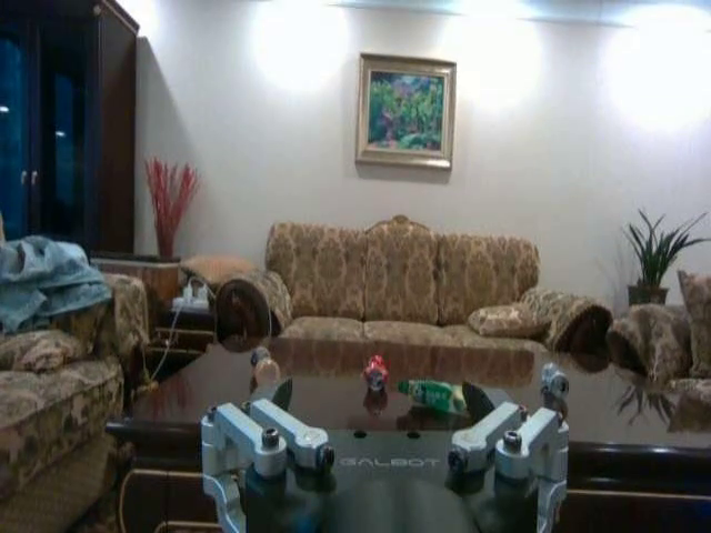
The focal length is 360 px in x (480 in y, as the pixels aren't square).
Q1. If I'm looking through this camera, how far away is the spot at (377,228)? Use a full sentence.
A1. Along the camera's viewing axis, the spot at (377,228) is 2.721 meters out.

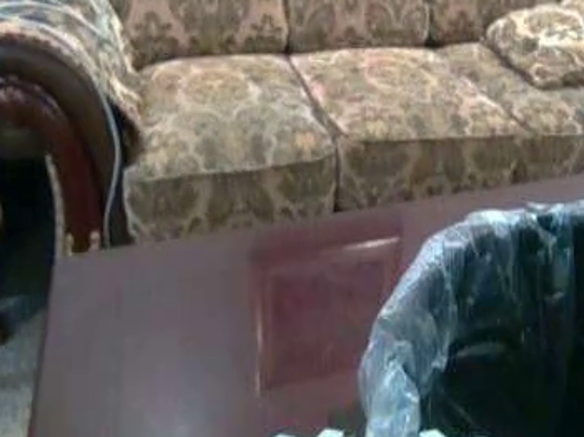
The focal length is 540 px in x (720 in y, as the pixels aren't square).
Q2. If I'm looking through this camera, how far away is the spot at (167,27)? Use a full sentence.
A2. Along the camera's viewing axis, the spot at (167,27) is 1.748 meters out.

